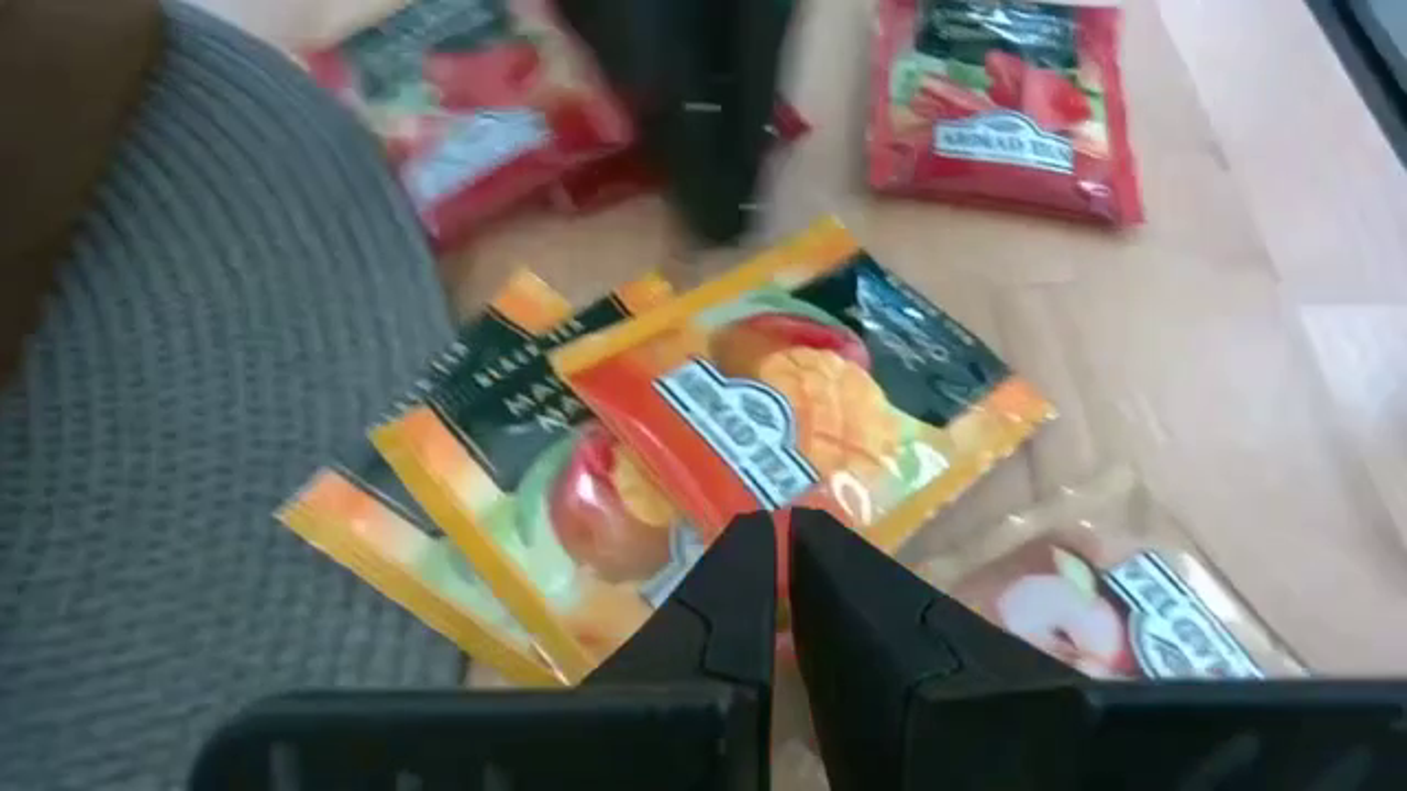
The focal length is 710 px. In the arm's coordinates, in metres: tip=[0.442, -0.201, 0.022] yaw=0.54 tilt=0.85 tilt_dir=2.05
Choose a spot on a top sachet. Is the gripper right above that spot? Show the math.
Top sachet: at (814, 418)
Where the gripper would land: (758, 565)
Offset right in the image ≈ 0.011 m
Offset up in the image ≈ 0.026 m
Image right, in the arm's axes = (cos(yaw), sin(yaw)) = (cos(0.54), sin(0.54)) = (0.858, 0.514)
Image up, in the arm's axes = (-sin(yaw), cos(yaw)) = (-0.514, 0.858)
Move = offset right × image right + offset up × image up = 0.011 × (0.858, 0.514) + 0.026 × (-0.514, 0.858) = (-0.004, 0.028) m
Target = tip + move = (0.442, -0.201) + (-0.004, 0.028) = (0.438, -0.173) m
Distance to move = √((-0.004)² + 0.028²) = 0.028 m
Lined up (within 0.02 m)? 0.028 ≥ 0.02, so no
